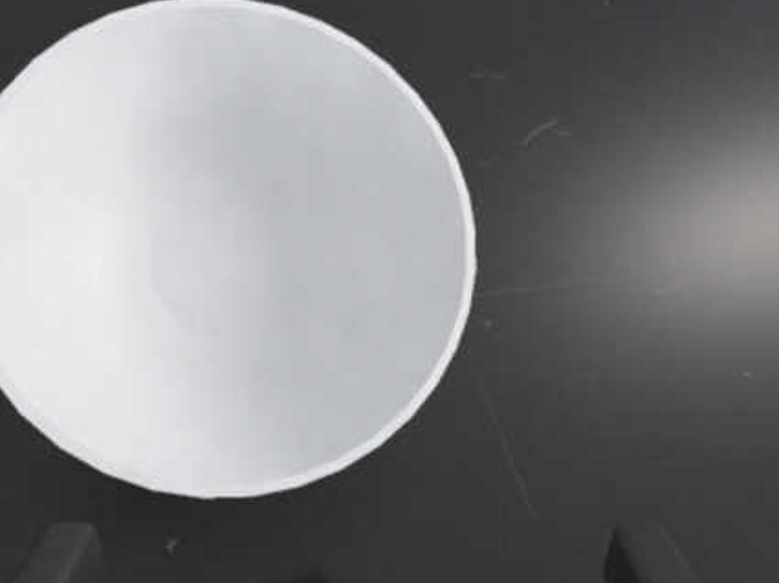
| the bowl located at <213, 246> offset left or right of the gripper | 5.4 cm to the left. |
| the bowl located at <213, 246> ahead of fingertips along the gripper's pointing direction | 12.0 cm. |
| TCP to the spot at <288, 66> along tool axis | 13.3 cm. |
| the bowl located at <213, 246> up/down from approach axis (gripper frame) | 1.5 cm up. |
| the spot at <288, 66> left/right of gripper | Left. |
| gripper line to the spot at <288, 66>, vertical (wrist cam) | 7.7 cm up. |
